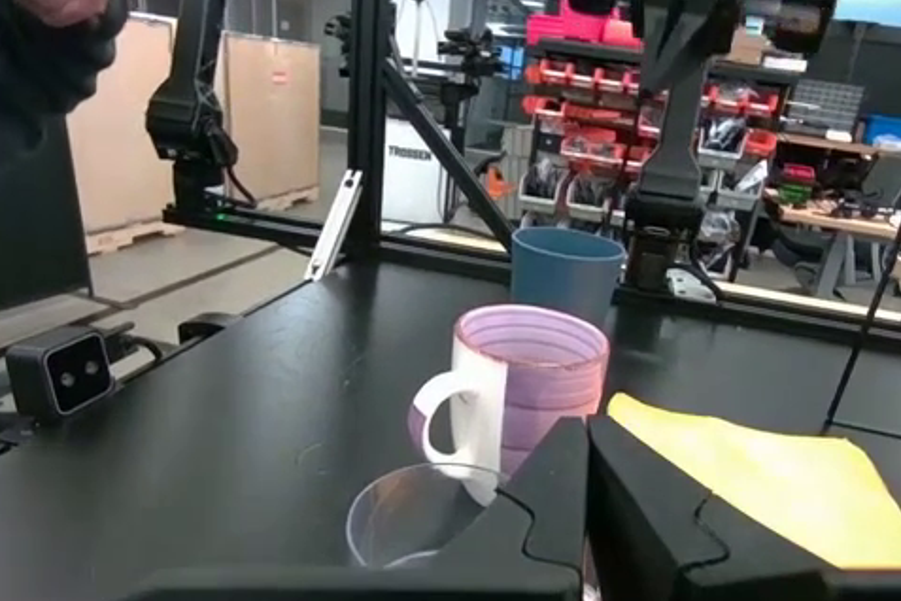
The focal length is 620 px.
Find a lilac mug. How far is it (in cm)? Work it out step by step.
Pixel: (522, 380)
Opposite edges: (435, 376), (597, 405)
Size in the image = √((597 − 435)² + (405 − 376)²) = 165 px
True size ≈ 8.8 cm
Depth = focal length × true size ÷ size in the image = 620 × 8.8 ÷ 165 = 33.1 cm
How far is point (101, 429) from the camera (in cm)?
37.5
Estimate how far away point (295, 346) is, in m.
0.51
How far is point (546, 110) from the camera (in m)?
2.43
